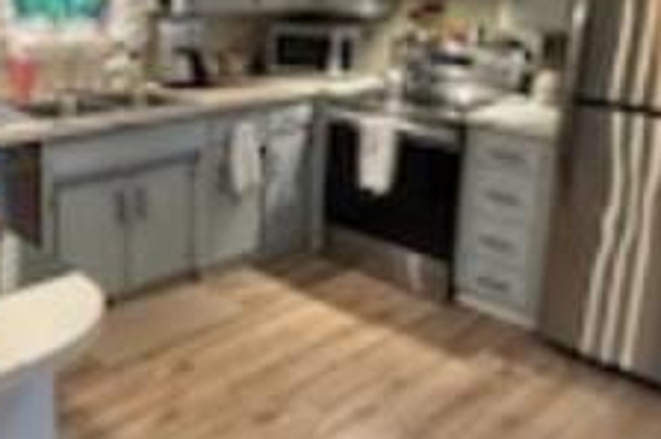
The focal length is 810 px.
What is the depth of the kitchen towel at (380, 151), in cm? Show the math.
Endpoints: (379, 116), (373, 195)
Real size ≈ 37.1 cm
Size in the image = sqrt((379 - 373)^2 + (195 - 116)^2) = 79 px
Depth = focal length * real size / size in the image = 810 * 37.1 / 79 = 380.4 cm
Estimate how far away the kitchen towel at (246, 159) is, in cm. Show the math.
Endpoints: (242, 121), (244, 196)
Real size ≈ 34.6 cm
Size in the image = sqrt((244 - 242)^2 + (196 - 121)^2) = 75 px
Depth = focal length * real size / size in the image = 810 * 34.6 / 75 = 373.7 cm
